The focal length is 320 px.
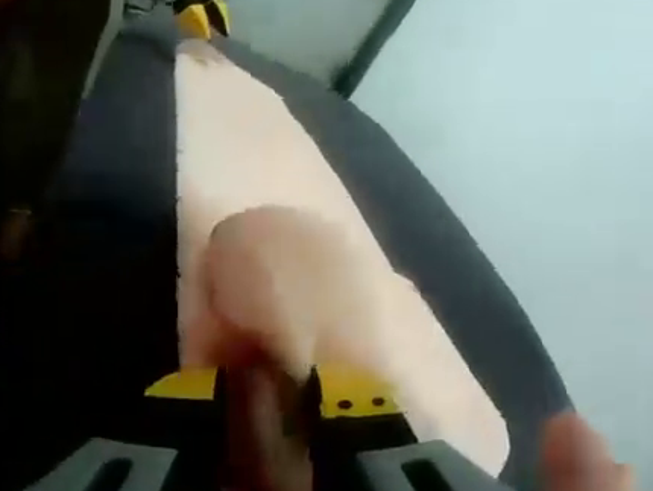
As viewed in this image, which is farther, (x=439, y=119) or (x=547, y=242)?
(x=439, y=119)

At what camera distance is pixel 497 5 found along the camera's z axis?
587 millimetres

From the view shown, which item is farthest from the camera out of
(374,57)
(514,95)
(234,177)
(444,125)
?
(374,57)

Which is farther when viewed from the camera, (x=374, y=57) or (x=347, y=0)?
(x=374, y=57)

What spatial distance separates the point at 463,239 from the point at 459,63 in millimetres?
493

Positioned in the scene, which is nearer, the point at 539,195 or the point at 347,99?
the point at 539,195

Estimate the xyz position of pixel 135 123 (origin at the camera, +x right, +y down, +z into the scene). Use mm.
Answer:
(-142, -91, 199)

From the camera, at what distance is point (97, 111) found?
17.8 cm

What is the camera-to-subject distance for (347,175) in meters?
0.38

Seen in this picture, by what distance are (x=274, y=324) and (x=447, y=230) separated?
45.9 centimetres

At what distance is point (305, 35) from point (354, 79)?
0.22 meters

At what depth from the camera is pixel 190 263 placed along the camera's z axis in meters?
0.14

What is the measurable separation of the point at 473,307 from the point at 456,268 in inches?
2.81

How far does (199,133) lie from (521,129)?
0.66 meters

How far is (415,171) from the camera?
28.37 inches

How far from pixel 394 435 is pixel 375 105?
983mm

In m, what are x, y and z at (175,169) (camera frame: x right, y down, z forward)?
(-0.098, -0.049, 0.190)

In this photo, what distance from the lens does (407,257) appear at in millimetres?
321

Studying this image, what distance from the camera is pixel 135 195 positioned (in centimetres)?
15.5

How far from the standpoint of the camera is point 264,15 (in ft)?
2.41

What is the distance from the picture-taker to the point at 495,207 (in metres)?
0.63

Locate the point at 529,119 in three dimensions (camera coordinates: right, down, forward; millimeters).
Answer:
(459, -257, 565)

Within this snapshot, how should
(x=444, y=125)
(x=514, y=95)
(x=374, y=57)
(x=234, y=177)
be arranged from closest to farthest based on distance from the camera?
(x=234, y=177), (x=514, y=95), (x=444, y=125), (x=374, y=57)
